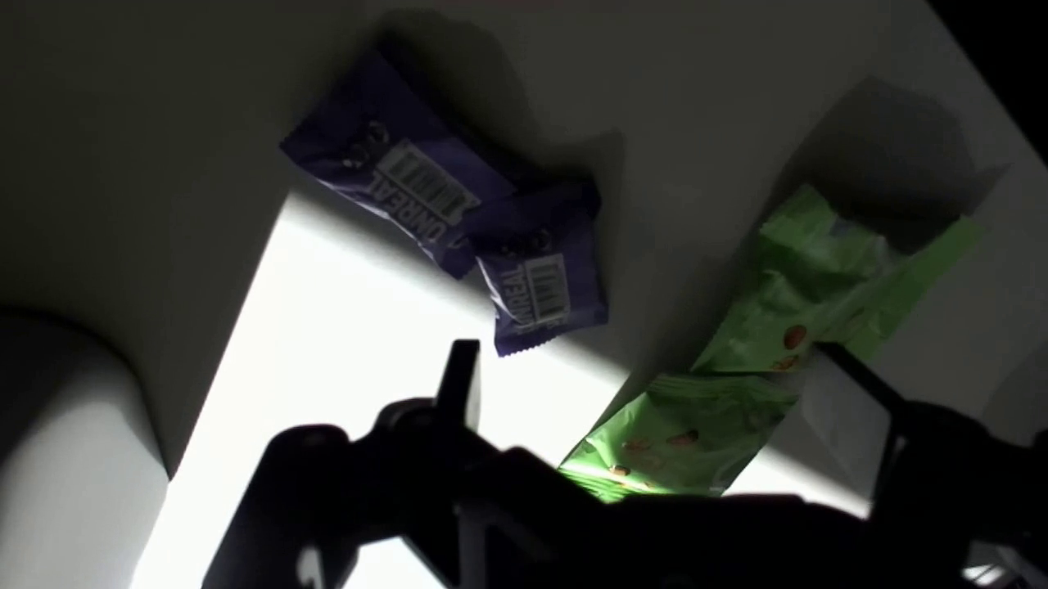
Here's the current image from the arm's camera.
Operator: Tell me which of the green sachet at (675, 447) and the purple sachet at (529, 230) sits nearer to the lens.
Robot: purple sachet
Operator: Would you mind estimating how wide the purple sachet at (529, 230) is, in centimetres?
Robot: 3.9
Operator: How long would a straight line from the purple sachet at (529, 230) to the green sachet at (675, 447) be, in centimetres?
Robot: 13.0
